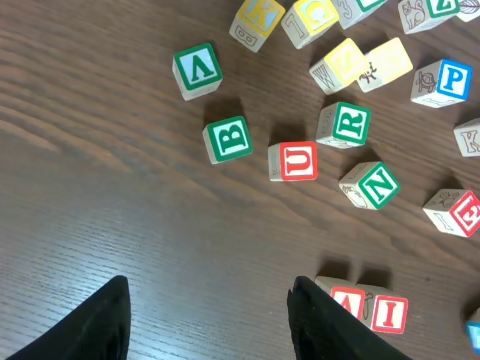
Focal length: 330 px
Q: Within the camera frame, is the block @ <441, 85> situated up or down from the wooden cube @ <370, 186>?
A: up
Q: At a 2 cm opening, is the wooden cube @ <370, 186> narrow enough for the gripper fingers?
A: no
